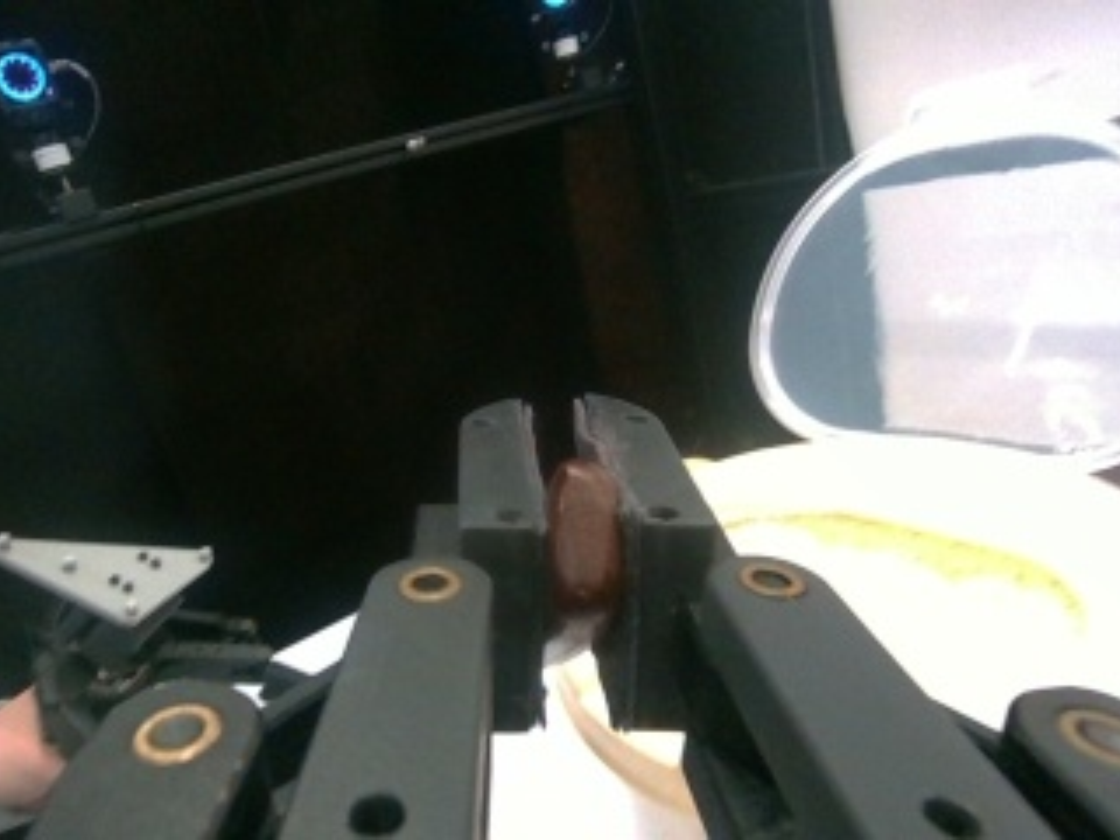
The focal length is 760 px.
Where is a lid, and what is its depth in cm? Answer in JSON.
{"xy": [988, 306], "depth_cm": 27.3}
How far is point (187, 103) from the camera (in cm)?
111.5
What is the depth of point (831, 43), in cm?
131.4
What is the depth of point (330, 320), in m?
1.311
